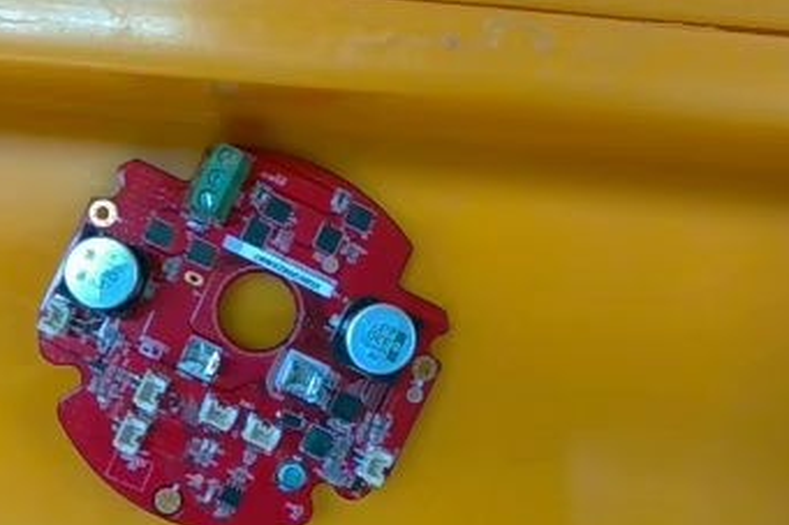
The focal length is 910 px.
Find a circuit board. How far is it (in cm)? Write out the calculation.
Position in the image: (220, 403)
Edges: (65, 256), (413, 429)
Apparent size = sqrt((413 - 65)**2 + (429 - 256)**2) = 389 px
True size ~ 9.0 cm
Distance from the camera = focal length * true size / apparent size = 910 * 9.0 / 389 = 21.1 cm
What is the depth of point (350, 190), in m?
0.212
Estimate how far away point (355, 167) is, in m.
0.213
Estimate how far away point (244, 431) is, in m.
0.217
